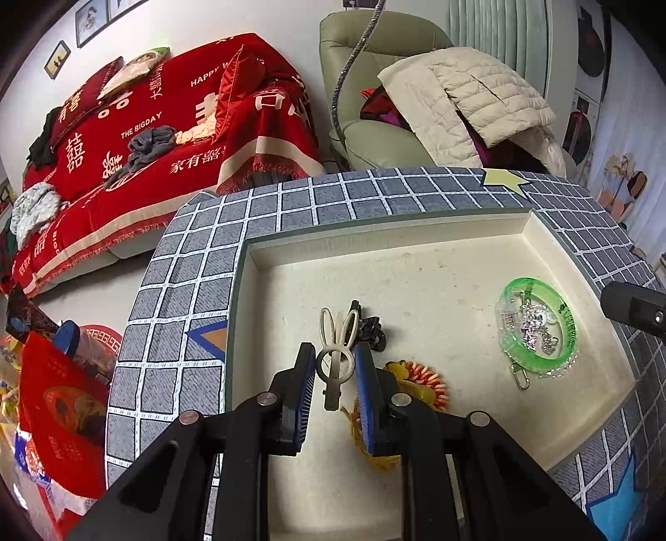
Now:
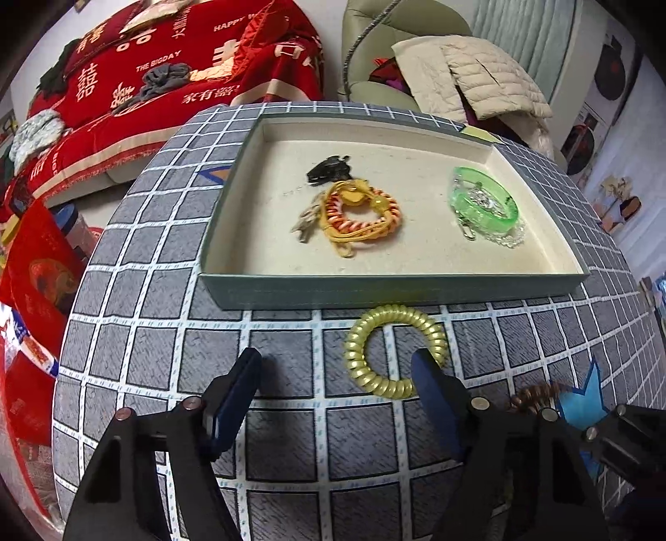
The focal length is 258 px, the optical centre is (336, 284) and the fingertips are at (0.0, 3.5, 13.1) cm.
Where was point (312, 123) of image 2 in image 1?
[314, 240]
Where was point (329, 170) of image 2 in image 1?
[350, 339]
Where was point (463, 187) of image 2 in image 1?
[517, 324]
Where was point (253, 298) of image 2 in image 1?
out of view
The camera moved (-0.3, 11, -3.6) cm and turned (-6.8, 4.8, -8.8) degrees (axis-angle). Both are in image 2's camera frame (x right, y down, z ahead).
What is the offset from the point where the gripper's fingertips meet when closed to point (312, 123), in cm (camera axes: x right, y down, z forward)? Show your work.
Same point in image 1: (314, 240)
Lens distortion: too large to triangulate
Depth ~ 23.7 cm
Right of the camera ~ -2.5 cm
Down from the camera ~ -17.4 cm
From the fingertips = (right, down, depth) - fingertips = (-2.5, -17.4, 23.7) - (0.0, 3.5, 13.1) = (-2.5, -20.9, 10.6) cm
Between the fingers? no
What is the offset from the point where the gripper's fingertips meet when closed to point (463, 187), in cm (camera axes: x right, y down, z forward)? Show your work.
Same point in image 1: (517, 324)
Lens distortion: too large to triangulate
Depth ~ 19.0 cm
Right of the camera ~ 11.0 cm
Down from the camera ~ -8.4 cm
From the fingertips = (right, down, depth) - fingertips = (11.0, -8.4, 19.0) - (0.0, 3.5, 13.1) = (11.0, -11.9, 5.9) cm
Between the fingers? no
